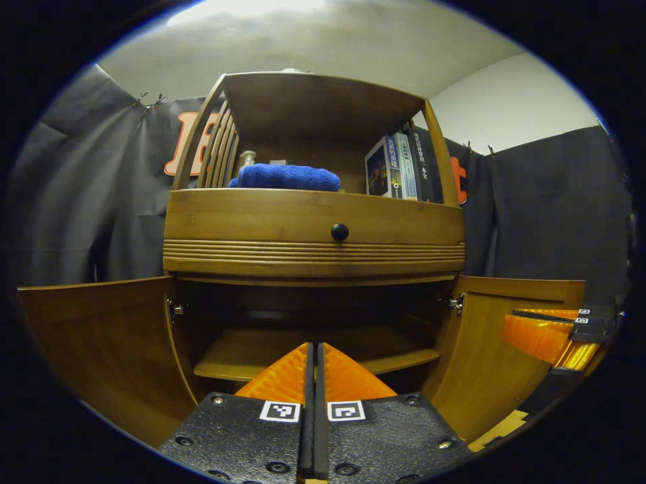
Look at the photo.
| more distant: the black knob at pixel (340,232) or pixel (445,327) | Pixel (445,327) |
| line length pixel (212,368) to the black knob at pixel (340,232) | 14.3 inches |
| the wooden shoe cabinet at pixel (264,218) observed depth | 11.4 inches |
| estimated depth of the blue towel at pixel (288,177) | 13.0 inches |
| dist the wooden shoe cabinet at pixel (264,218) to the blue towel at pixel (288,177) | 3.7 inches |
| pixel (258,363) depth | 13.7 inches |
